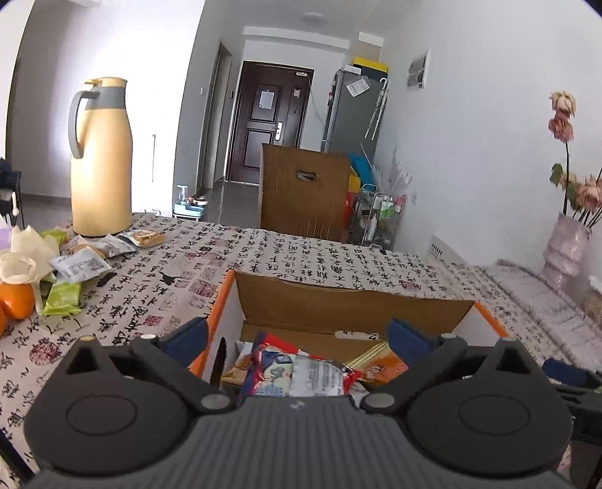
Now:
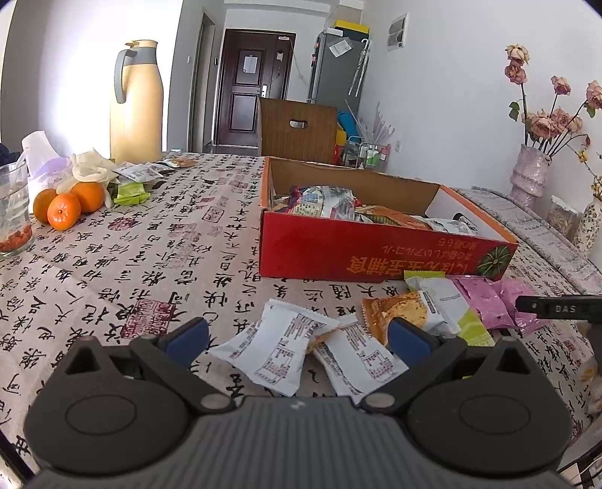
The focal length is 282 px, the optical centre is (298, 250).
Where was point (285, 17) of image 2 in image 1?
[304, 51]
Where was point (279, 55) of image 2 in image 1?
[296, 92]
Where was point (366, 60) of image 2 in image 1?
[384, 101]
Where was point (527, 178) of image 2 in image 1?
[564, 256]
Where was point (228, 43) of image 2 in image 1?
[245, 76]
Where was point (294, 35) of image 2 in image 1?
[311, 71]
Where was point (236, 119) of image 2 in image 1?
[249, 156]
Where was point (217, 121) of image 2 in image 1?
[230, 156]
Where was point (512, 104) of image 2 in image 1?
[555, 166]
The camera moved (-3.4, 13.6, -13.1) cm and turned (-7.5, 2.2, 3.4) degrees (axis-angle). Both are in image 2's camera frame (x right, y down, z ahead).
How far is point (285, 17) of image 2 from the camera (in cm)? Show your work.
Match in image 1: (304, 51)
Lens distortion: too large to triangulate
Depth ≈ 344.5 cm
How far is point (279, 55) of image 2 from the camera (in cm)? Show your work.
Match in image 1: (296, 92)
Lens distortion: too large to triangulate
Depth ≈ 387.8 cm
